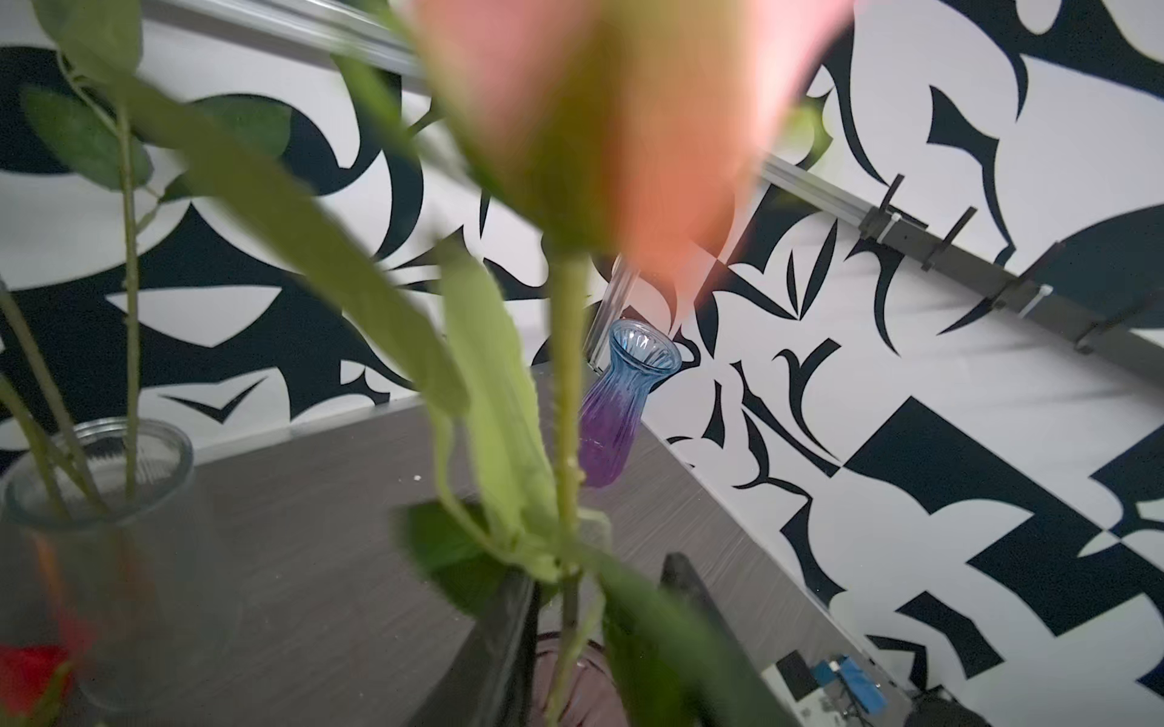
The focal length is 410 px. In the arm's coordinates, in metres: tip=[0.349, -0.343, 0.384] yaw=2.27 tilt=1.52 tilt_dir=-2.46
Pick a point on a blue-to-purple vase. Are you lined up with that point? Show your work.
Blue-to-purple vase: at (623, 403)
Spot straight below the gripper: (593, 582)
Offset right in the picture ≈ 0.124 m
Offset up in the picture ≈ 0.375 m
Picture right, in the arm's axes = (cos(yaw), sin(yaw)) = (cos(2.27), sin(2.27)) = (-0.644, 0.765)
Picture up, in the arm's axes = (-sin(yaw), cos(yaw)) = (-0.765, -0.644)
Move = offset right × picture right + offset up × picture up = 0.124 × (-0.644, 0.765) + 0.375 × (-0.765, -0.644) = (-0.367, -0.147) m
New position = tip + move = (0.349, -0.343) + (-0.367, -0.147) = (-0.018, -0.490) m
Distance to move = √((-0.367)² + (-0.147)²) = 0.395 m
Lined up (within 0.02 m)? 0.395 ≥ 0.02, so no
